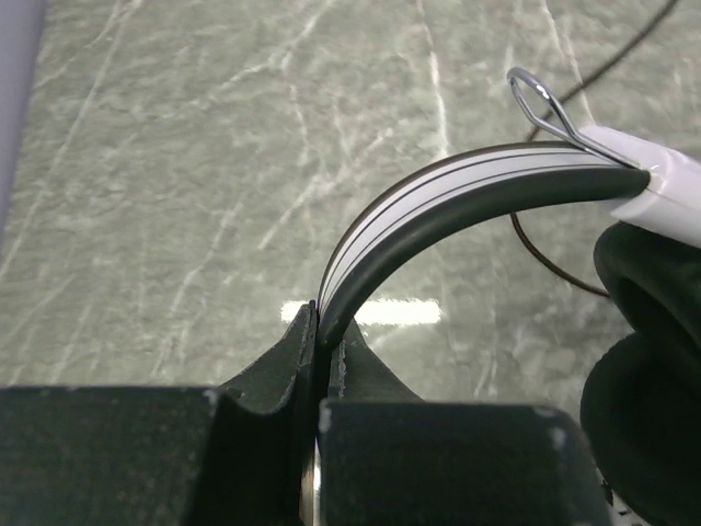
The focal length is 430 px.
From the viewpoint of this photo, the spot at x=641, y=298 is 0.136 m away.
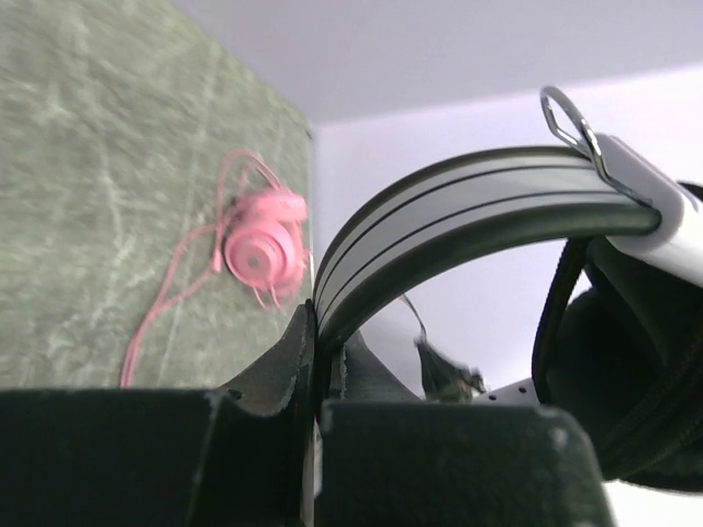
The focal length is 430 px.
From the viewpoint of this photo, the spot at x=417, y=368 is 0.936 m away.
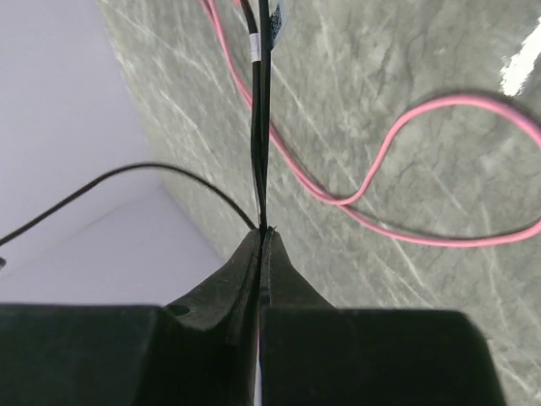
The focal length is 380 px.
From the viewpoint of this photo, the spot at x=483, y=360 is 0.032 m away.
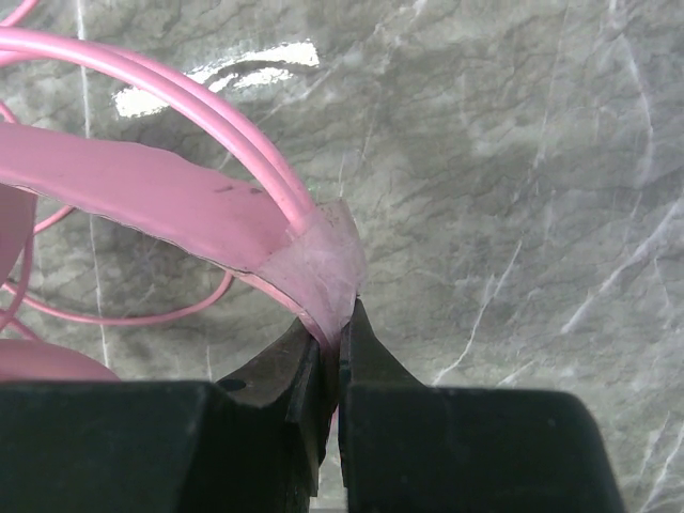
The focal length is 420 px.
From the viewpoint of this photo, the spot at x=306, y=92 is 0.198 m away.
